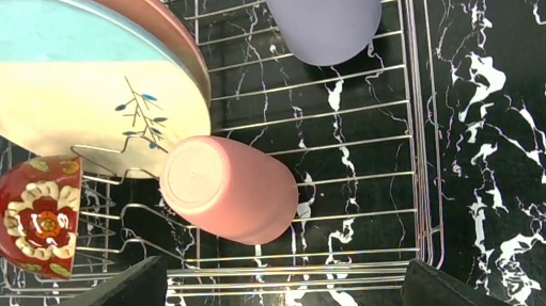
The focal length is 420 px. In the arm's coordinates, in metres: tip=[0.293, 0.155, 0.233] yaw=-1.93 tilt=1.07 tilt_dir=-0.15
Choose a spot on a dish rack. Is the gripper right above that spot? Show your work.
Dish rack: pixel (360, 147)
Going straight down, the gripper lands at: (379, 276)
Offset right in the picture ≈ -0.010 m
Offset up in the picture ≈ 0.113 m
Picture right, in the arm's axes = (cos(yaw), sin(yaw)) = (cos(-1.93), sin(-1.93)) = (-0.352, -0.936)
Picture up, in the arm's axes = (-sin(yaw), cos(yaw)) = (0.936, -0.352)
Move = offset right * picture right + offset up * picture up = -0.010 * (-0.352, -0.936) + 0.113 * (0.936, -0.352) = (0.109, -0.030) m
Goal = tip + move = (0.293, 0.155) + (0.109, -0.030) = (0.402, 0.125) m
Length of the move = sqrt(0.109^2 + (-0.030)^2) = 0.113 m
Lined up (within 0.02 m)? 0.113 >= 0.02, so no
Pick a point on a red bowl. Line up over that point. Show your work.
Red bowl: pixel (37, 197)
Going straight down, the gripper lands at: (379, 276)
Offset right in the picture ≈ -0.244 m
Offset up in the picture ≈ 0.064 m
Picture right, in the arm's axes = (cos(yaw), sin(yaw)) = (cos(-1.93), sin(-1.93)) = (-0.352, -0.936)
Picture up, in the arm's axes = (-sin(yaw), cos(yaw)) = (0.936, -0.352)
Move = offset right * picture right + offset up * picture up = -0.244 * (-0.352, -0.936) + 0.064 * (0.936, -0.352) = (0.146, 0.206) m
Goal = tip + move = (0.293, 0.155) + (0.146, 0.206) = (0.439, 0.361) m
Length of the move = sqrt(0.146^2 + 0.206^2) = 0.252 m
Lined up before moving (within 0.02 m)? 0.252 >= 0.02, so no
